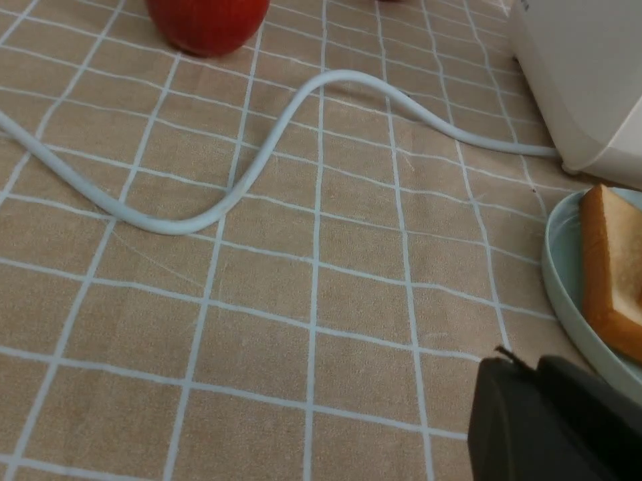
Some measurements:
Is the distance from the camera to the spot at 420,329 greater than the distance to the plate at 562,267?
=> No.
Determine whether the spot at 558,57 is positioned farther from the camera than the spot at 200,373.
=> Yes.
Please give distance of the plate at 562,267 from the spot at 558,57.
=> Approximately 19.0 centimetres.
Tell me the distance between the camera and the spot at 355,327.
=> Approximately 26.5 centimetres.
